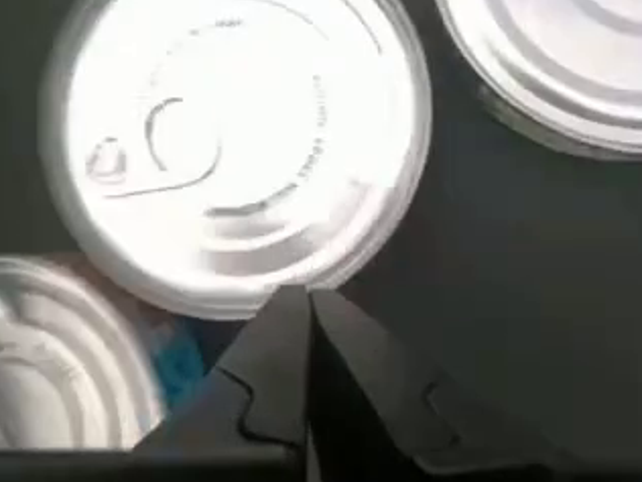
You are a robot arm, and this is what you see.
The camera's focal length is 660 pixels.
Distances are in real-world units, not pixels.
- the point at <389, 204> → the point at <494, 316> length: 2in
- closer: the point at <500, 84> or the point at <620, 271>: the point at <500, 84>
- the point at <389, 204> z distance from camera: 5in
- line length the point at <492, 234> to the point at <104, 121>: 4in
